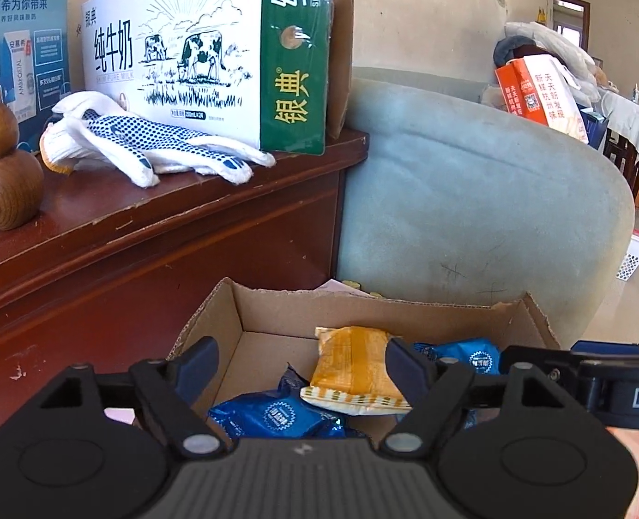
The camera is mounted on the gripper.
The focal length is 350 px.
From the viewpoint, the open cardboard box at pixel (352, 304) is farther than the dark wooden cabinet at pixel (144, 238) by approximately 0.101 metres.
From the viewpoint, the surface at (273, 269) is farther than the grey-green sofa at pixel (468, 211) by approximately 0.047 metres.
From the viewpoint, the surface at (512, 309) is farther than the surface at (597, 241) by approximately 0.062 metres.
